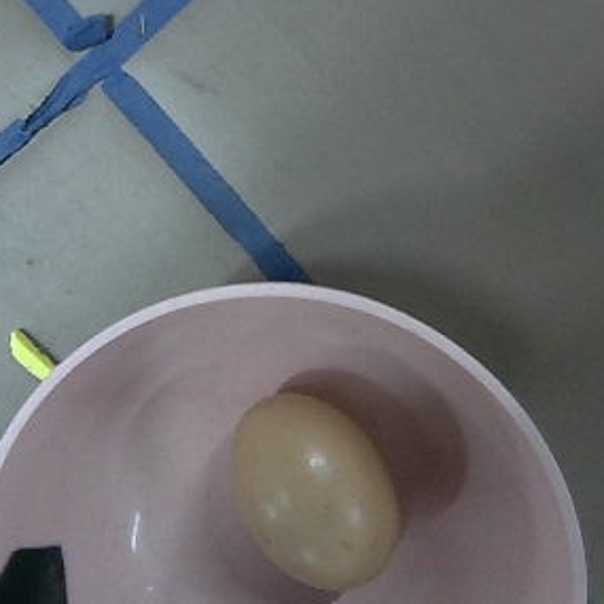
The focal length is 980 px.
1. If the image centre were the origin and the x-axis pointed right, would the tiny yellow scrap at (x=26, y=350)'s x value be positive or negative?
Negative
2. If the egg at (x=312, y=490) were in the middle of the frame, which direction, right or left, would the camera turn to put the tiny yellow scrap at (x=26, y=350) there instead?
Left
